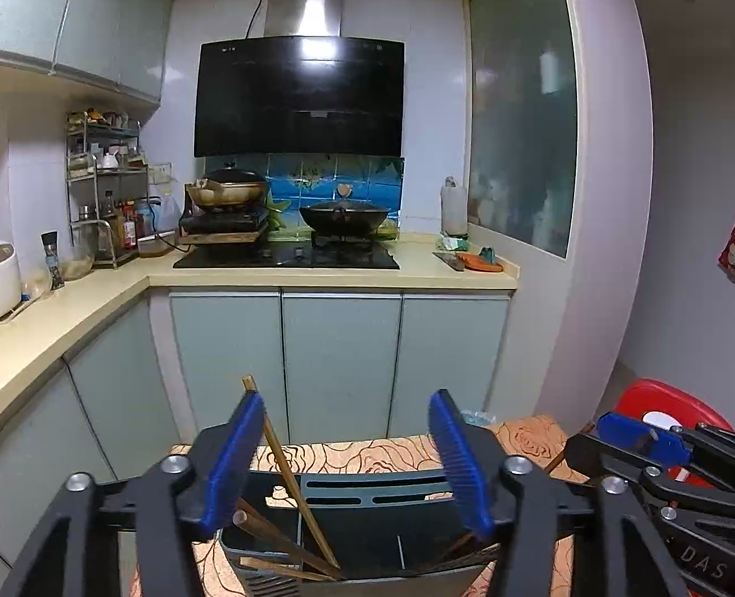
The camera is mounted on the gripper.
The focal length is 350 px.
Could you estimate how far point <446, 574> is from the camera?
Approx. 20.2 centimeters

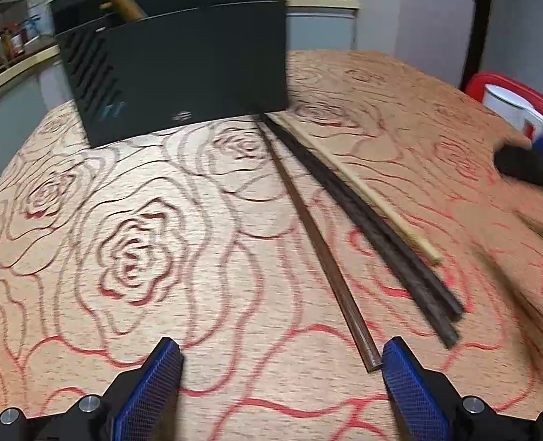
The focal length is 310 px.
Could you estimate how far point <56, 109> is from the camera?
Approx. 42.3 centimeters

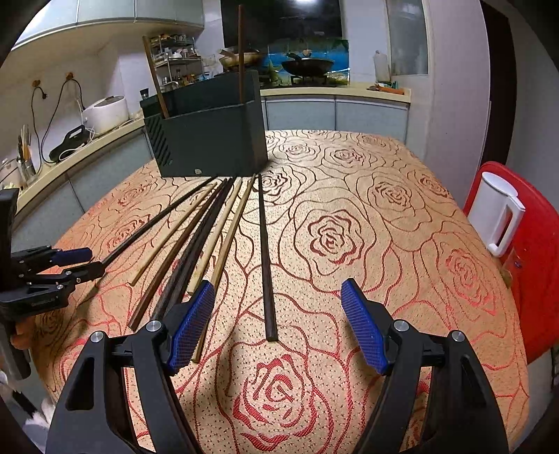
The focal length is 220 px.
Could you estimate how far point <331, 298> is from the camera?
Approx. 15.2 centimeters

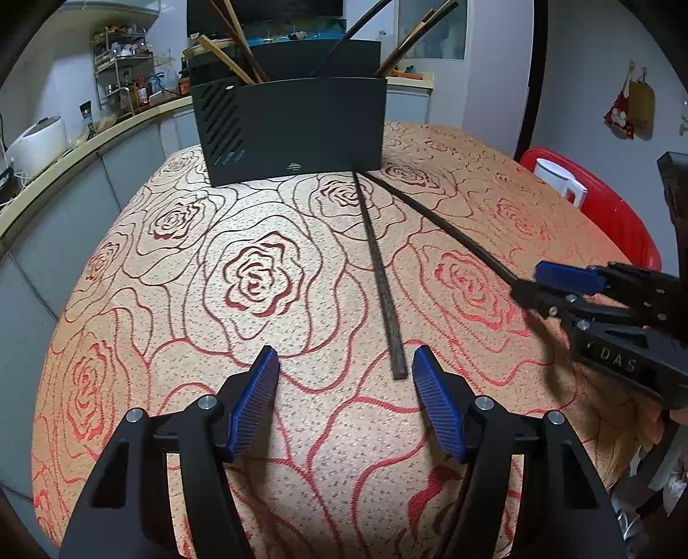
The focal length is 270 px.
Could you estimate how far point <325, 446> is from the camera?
Approx. 9.7 centimeters

